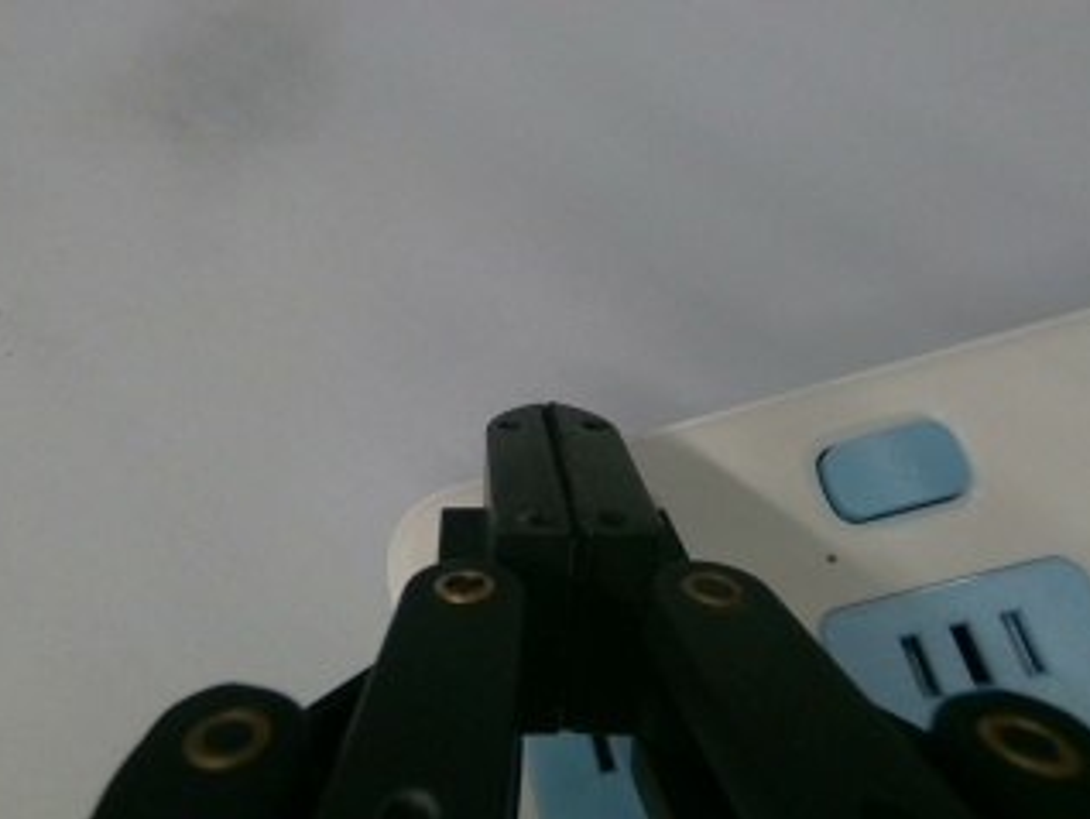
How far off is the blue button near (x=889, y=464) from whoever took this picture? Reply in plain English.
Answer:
The blue button near (x=889, y=464) lies at roughly 10.3 cm from the camera.
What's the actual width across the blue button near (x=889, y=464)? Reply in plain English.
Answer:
The blue button near (x=889, y=464) is roughly 1.2 cm across.
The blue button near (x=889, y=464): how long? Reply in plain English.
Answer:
The estimated length of the blue button near (x=889, y=464) is 1.9 cm.
